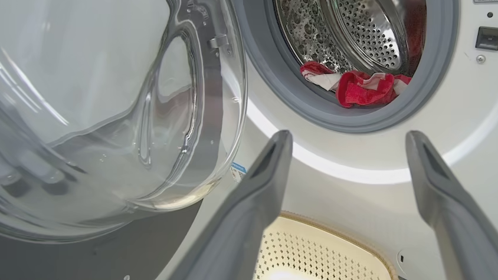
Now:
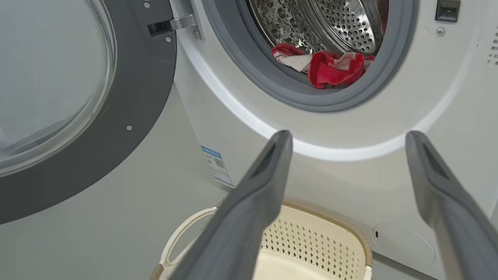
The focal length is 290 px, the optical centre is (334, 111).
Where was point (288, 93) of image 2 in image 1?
[317, 112]
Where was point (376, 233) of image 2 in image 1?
[401, 257]
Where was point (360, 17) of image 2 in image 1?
[385, 33]
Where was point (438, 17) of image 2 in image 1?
[478, 45]
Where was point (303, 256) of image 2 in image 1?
[325, 276]
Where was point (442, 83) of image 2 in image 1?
[480, 110]
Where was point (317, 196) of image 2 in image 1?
[342, 216]
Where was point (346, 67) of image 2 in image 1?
[374, 87]
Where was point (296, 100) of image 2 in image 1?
[324, 120]
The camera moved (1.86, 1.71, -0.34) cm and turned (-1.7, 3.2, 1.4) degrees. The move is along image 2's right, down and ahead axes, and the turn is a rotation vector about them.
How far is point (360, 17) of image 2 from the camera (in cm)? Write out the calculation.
Same point in image 1: (385, 33)
Lens distortion: small
Without the rotation = (385, 33) rotated by (1.7, -3.2, -1.4) degrees = (367, 23)
Shift in x = 367 - 360 = 7 px, too small to triangulate
Depth: about 71.7 cm
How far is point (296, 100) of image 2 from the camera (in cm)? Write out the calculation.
Same point in image 1: (324, 120)
Lens distortion: small
Without the rotation = (324, 120) rotated by (1.7, -3.2, -1.4) degrees = (308, 112)
Shift in x = 308 - 296 = 12 px
Pixels from centre = 308 - 334 = -26 px
Depth = (focal length * move right - pixels from centre * move ahead) / shift = (290 * 1.86 - (-26) * (-0.34)) / 12 = (539.4 - 8.84) / 12 = 530.56 / 12 = 44.2 cm
